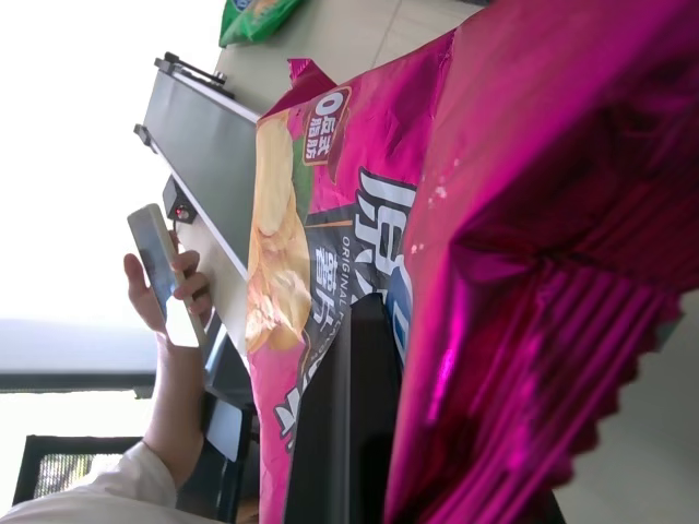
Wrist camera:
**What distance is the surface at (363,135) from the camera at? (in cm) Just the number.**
10.4

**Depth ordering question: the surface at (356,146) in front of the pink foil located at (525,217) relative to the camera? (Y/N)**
N

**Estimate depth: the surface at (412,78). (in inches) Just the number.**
3.5

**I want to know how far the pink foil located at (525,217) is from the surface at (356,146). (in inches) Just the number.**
2.4

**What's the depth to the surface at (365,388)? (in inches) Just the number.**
2.6

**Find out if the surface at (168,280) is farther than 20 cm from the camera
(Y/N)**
Y

